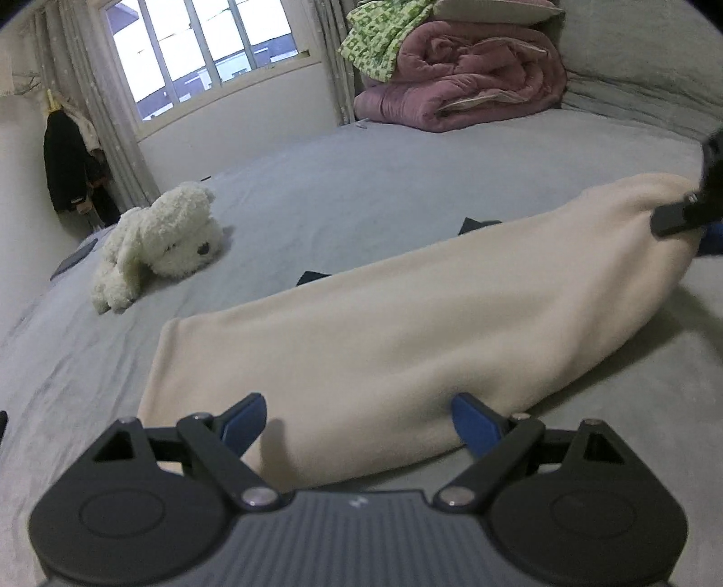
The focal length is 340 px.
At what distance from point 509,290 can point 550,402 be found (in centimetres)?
6.7

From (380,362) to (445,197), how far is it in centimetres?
28.6

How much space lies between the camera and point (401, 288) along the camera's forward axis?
8.26 inches

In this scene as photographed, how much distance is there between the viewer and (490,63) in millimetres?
635

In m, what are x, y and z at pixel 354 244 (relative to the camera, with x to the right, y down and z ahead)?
(-0.004, -0.074, 0.340)

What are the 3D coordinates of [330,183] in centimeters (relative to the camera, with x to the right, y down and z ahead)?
(-4.9, -23.3, 55.5)

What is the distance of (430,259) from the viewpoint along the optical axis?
23.2cm

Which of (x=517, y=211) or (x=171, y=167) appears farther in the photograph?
(x=171, y=167)

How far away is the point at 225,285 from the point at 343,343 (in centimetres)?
22.5

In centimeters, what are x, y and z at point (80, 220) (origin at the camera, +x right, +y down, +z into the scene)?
(-205.6, -71.2, 176.8)

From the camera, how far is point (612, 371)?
14.0 cm

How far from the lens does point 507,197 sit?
343 mm

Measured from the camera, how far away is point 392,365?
16.5 cm

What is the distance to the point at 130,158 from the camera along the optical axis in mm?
1751

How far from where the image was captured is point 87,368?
12.03 inches

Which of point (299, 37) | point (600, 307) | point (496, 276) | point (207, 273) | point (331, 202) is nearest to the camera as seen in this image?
point (600, 307)

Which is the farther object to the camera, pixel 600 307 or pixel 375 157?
pixel 375 157

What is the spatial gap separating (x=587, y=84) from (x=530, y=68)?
0.172m

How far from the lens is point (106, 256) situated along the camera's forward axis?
1.509ft

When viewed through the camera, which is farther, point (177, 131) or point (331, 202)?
point (177, 131)

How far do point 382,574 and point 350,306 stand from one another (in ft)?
0.590

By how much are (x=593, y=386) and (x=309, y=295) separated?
193 mm

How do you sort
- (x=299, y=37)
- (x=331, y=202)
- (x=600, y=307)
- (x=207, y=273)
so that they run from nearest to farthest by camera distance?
(x=600, y=307) < (x=207, y=273) < (x=331, y=202) < (x=299, y=37)
